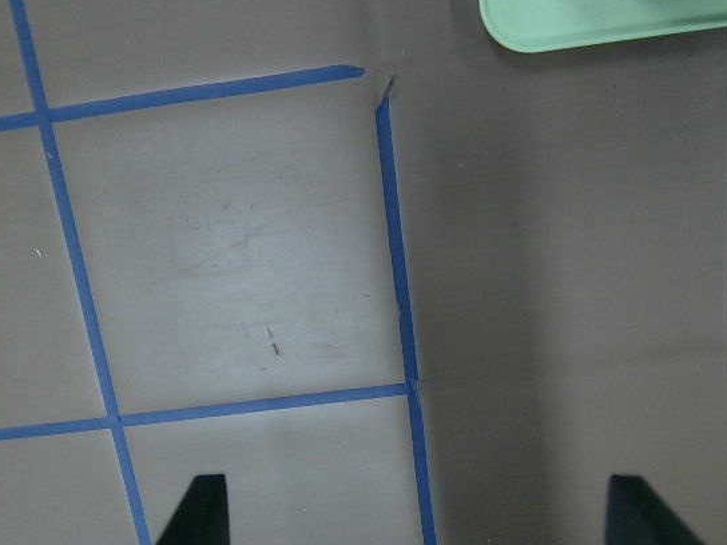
From the viewpoint of this photo, point (584, 374) is 48 centimeters away.
Between point (42, 452) and point (98, 38), the one lying at greater depth is point (42, 452).
When point (275, 530) and point (636, 123) are compared by camera distance, the farther is point (275, 530).
Point (94, 124) sits 45 centimeters from the camera.
The distance between the lens and point (529, 421) is 49 centimeters.
distance from point (529, 421) to point (275, 530) is roughly 23 centimeters
